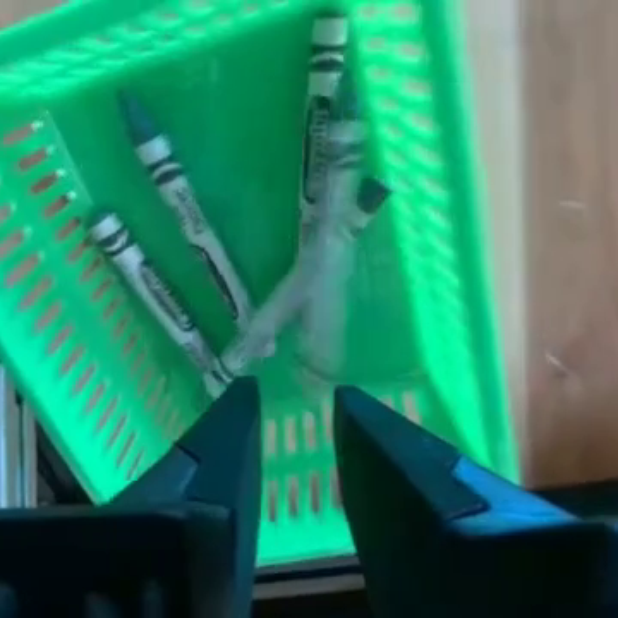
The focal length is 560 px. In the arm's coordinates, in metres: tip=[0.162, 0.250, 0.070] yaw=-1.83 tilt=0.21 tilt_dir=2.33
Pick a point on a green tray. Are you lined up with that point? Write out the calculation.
Green tray: pixel (220, 224)
Going straight down, the gripper lands at: (320, 254)
Error right in the picture ~ -0.030 m
Error up in the picture ~ 0.005 m
Picture right, in the arm's axes = (cos(yaw), sin(yaw)) = (cos(-1.83), sin(-1.83)) = (-0.256, -0.967)
Picture up, in the arm's axes = (-sin(yaw), cos(yaw)) = (0.967, -0.256)
Move = error right * picture right + error up * picture up = -0.030 * (-0.256, -0.967) + 0.005 * (0.967, -0.256) = (0.013, 0.028) m
New position = tip + move = (0.162, 0.250) + (0.013, 0.028) = (0.175, 0.278) m
Distance to move = sqrt(0.013**2 + 0.028**2) = 0.031 m
Lined up (within 0.02 m)? 0.031 >= 0.02, so no
